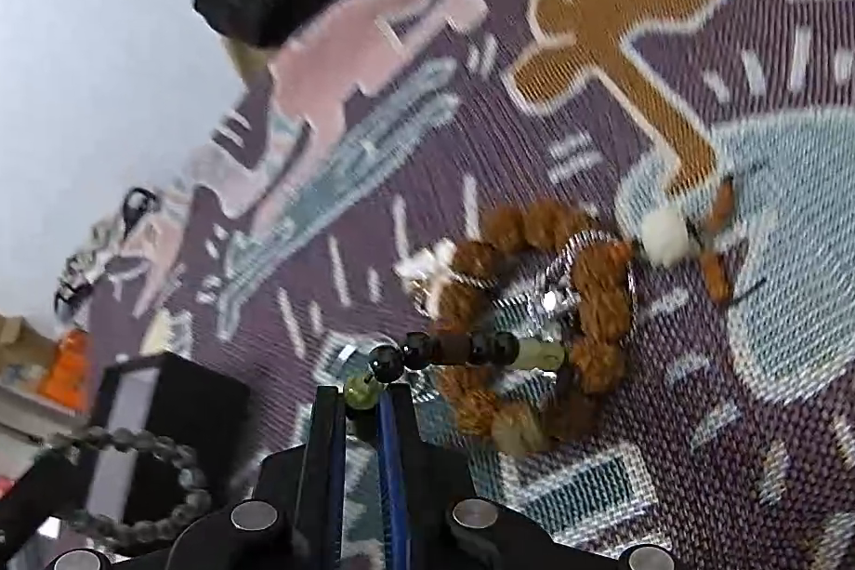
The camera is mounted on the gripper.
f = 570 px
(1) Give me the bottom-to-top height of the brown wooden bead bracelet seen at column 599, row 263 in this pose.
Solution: 1.8 centimetres.
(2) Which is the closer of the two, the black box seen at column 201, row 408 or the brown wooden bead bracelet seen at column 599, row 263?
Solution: The brown wooden bead bracelet.
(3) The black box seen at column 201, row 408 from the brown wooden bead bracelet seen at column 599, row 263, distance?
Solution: 22.0 centimetres.
